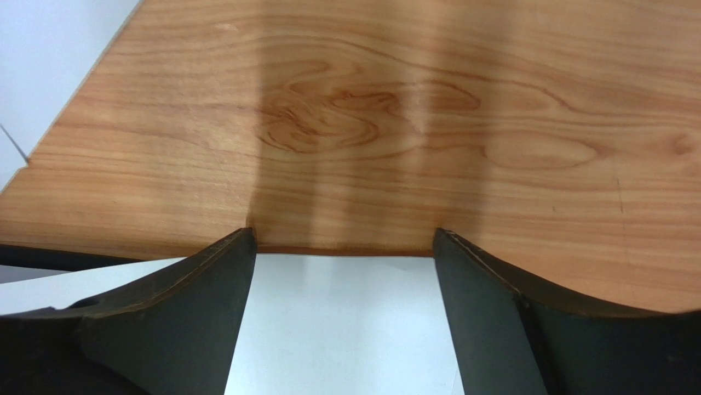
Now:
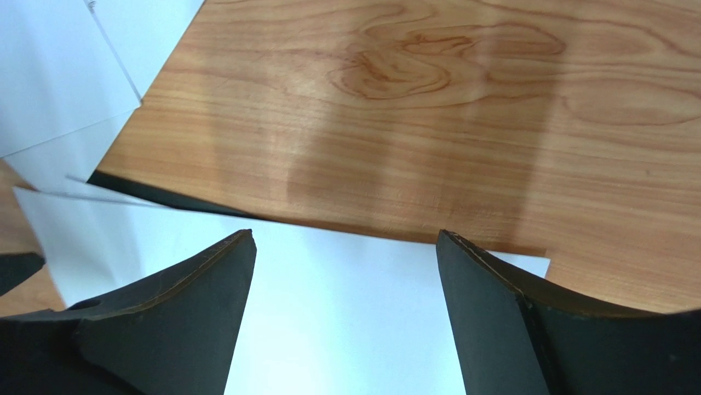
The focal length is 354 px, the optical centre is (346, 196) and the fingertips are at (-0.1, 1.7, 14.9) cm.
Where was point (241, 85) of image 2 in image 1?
[155, 141]
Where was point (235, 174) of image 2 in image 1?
[155, 233]
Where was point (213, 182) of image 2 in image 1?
[129, 243]
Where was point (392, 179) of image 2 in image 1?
[330, 229]
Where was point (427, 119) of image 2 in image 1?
[360, 170]
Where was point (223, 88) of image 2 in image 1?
[134, 144]
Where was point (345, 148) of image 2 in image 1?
[279, 201]
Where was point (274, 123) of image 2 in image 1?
[196, 179]
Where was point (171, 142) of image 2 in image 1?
[71, 204]
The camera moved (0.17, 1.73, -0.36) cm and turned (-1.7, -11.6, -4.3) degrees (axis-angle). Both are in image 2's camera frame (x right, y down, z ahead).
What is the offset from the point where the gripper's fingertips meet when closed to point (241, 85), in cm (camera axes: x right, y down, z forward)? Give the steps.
Same point in image 1: (155, 141)
Lens distortion: small
With the camera's turn undone = (155, 141) rotated by (1.7, 11.6, 4.3) degrees = (243, 124)
Disparity in y = 124 - 85 = 39 px
Pixels from centre = 124 - 196 = -72 px
Depth = (focal length * move down - pixels from centre * move ahead) / disparity = (354 * 1.73 - (-72) * (-0.36)) / 39 = (612.42 - 25.92) / 39 = 586.5 / 39 = 15.0 cm
Right of the camera = (x - centre x) * depth / focal length = (241 - 346) * 15.0 / 354 = -4.4 cm
Down from the camera = (y - centre y) * depth / focal length = (85 - 196) * 15.0 / 354 = -4.7 cm
From the fingertips = (right, down, depth) - fingertips = (-4.4, -4.7, 15.0) - (-0.1, 1.7, 14.9) = (-4.3, -6.4, 0.1) cm
If I closed now, would that point be between the fingertips? no
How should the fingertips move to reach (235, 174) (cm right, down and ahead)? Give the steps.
Same point in image 1: (155, 233)
Lens distortion: small
With the camera's turn undone = (155, 233) rotated by (1.7, 11.6, 4.3) degrees = (238, 209)
Disparity in y = 209 - 174 = 35 px
Pixels from centre = 209 - 196 = 13 px
Depth = (focal length * move down - pixels from centre * move ahead) / disparity = (354 * 1.73 - 13 * (-0.36)) / 35 = (612.42 - (-4.68)) / 35 = 617.1 / 35 = 17.6 cm
Right of the camera = (x - centre x) * depth / focal length = (235 - 346) * 17.6 / 354 = -5.5 cm
Down from the camera = (y - centre y) * depth / focal length = (174 - 196) * 17.6 / 354 = -1.1 cm
From the fingertips = (right, down, depth) - fingertips = (-5.5, -1.1, 17.6) - (-0.1, 1.7, 14.9) = (-5.4, -2.8, 2.7) cm
If I closed now, would that point be between the fingertips? no
